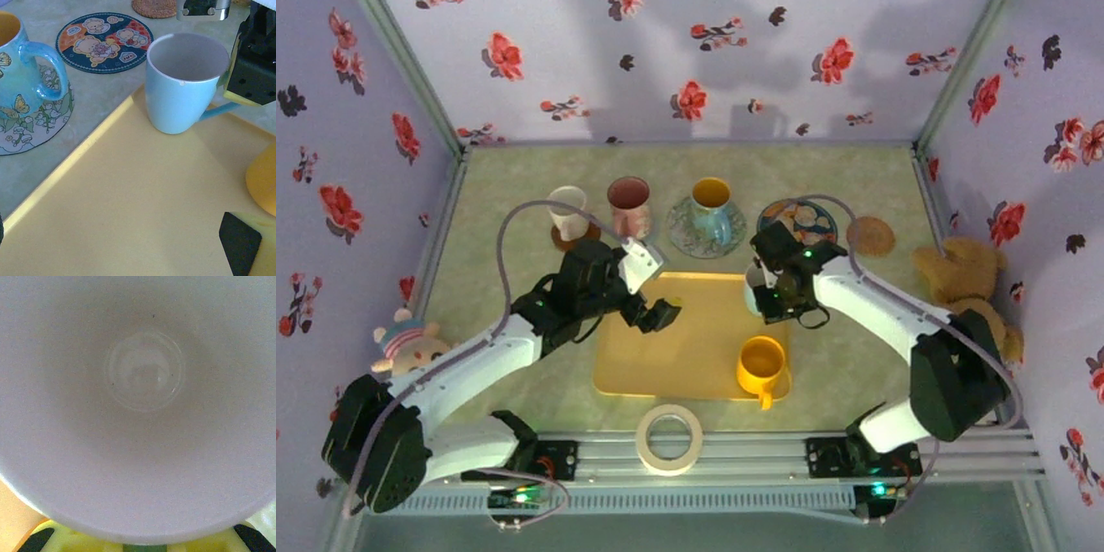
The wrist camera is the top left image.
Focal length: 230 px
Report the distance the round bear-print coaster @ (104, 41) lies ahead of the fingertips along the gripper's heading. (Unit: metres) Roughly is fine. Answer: 0.38
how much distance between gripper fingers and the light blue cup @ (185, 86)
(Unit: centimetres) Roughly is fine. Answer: 17
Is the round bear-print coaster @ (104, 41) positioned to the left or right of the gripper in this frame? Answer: left
